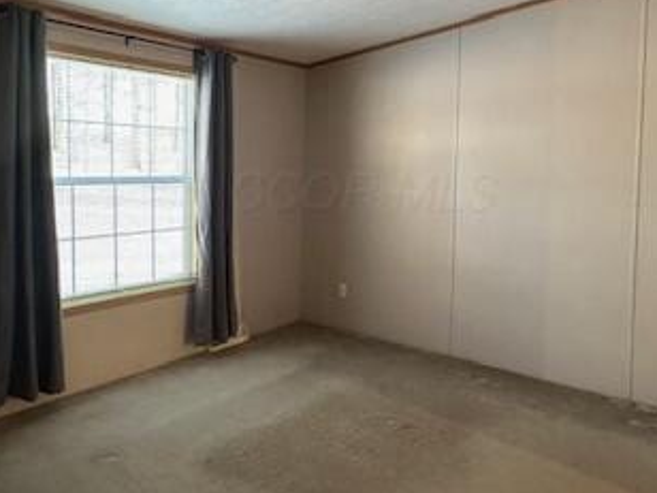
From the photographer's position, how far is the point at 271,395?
3.24m

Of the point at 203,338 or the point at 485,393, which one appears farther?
the point at 203,338

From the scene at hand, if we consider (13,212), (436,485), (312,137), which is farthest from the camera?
(312,137)

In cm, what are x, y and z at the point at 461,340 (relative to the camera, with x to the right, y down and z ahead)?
(93, 62, 373)

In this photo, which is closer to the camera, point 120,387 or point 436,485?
point 436,485

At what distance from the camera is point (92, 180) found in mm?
3372

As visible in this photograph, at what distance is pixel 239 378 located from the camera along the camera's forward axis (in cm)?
351

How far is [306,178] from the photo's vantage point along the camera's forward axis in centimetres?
460

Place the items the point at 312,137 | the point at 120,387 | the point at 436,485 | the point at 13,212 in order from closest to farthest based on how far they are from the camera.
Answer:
the point at 436,485 → the point at 13,212 → the point at 120,387 → the point at 312,137

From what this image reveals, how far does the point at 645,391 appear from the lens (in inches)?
116

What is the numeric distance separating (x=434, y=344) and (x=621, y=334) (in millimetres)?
1291

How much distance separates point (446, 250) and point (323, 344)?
3.85 ft

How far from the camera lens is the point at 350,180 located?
429cm

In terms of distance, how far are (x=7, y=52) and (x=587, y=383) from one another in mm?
3635

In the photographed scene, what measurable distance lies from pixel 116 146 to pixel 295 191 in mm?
1546

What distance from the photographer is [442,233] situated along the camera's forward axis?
3.75m

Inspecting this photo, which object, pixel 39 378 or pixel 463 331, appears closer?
pixel 39 378

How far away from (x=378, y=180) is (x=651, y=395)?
7.34 ft

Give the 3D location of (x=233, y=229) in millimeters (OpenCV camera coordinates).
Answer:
(-677, -153, 4012)

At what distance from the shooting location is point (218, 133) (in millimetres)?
3766

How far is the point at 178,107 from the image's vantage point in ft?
12.3

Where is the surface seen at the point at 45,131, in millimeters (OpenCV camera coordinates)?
(-1496, -636, 2934)

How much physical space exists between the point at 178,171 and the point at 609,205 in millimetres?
2800
